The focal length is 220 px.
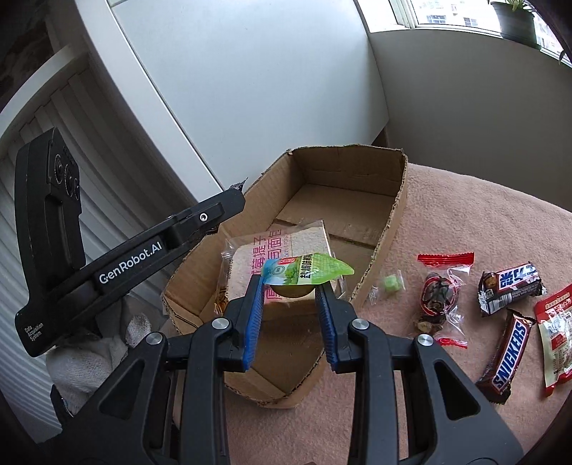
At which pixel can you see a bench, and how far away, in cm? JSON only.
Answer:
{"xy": [465, 222], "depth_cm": 17.9}

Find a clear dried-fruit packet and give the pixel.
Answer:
[438, 300]

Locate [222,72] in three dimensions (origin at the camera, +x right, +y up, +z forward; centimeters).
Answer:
(-8.7, 20.8, 23.6)

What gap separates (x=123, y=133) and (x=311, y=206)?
323 mm

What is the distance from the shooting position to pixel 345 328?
7.6 centimetres

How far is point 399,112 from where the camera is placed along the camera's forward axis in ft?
1.94

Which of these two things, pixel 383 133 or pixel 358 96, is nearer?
pixel 358 96

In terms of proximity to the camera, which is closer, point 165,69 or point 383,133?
point 165,69

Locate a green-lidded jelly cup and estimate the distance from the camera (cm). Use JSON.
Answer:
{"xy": [304, 274], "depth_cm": 11.4}

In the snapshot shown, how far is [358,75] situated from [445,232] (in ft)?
1.57

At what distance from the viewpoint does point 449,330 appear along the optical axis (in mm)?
124

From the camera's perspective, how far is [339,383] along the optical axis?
0.444ft

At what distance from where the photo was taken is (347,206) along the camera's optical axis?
0.854 ft

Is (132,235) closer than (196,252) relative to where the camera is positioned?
No

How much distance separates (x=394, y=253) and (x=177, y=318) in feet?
0.71

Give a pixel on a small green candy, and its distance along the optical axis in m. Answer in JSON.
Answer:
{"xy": [391, 283], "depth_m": 0.170}

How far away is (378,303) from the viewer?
171 millimetres

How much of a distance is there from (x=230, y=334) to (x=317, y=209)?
0.720 feet

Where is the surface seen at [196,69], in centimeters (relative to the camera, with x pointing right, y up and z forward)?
(-11.5, 19.8, 21.0)

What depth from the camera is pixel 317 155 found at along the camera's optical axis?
276 millimetres

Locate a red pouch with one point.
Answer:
(556, 336)

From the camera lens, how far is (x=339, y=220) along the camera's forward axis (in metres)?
0.25
